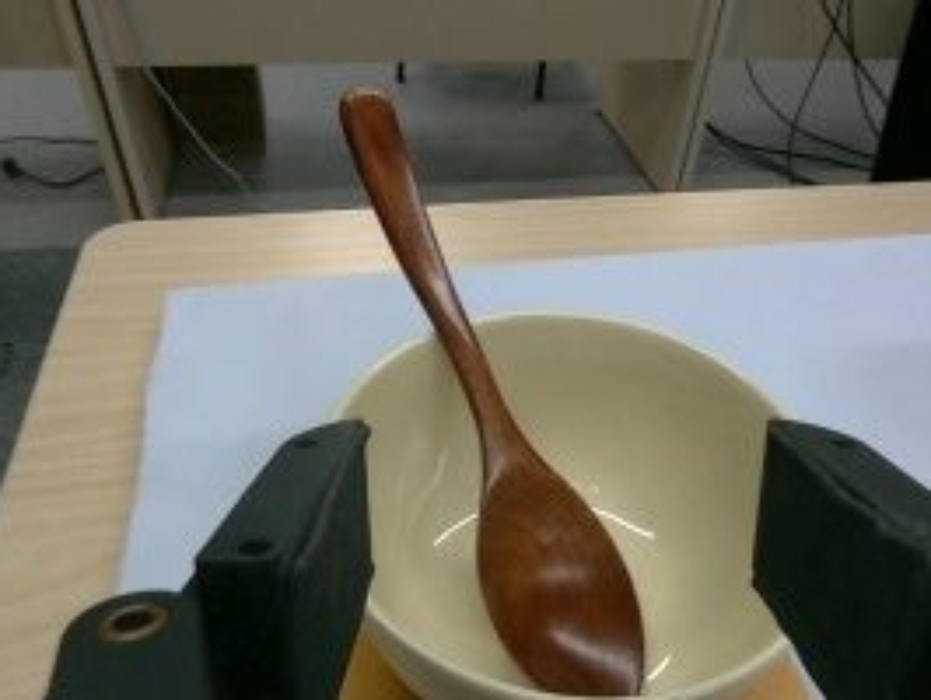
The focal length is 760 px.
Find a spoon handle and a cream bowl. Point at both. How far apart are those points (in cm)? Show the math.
Spoon handle: pixel (365, 113), depth ≈ 21.5 cm
Cream bowl: pixel (642, 414), depth ≈ 22.8 cm
Difference in the image plane ≈ 11.8 cm
Depth difference = 22.8 − 21.5 = 1.3 cm
Distance = √(difference in the image plane² + depth difference²) = √(11.8² + 1.3²) = 11.9 cm
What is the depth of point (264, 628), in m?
0.07
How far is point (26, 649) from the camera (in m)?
0.23
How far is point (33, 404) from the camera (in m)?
0.31
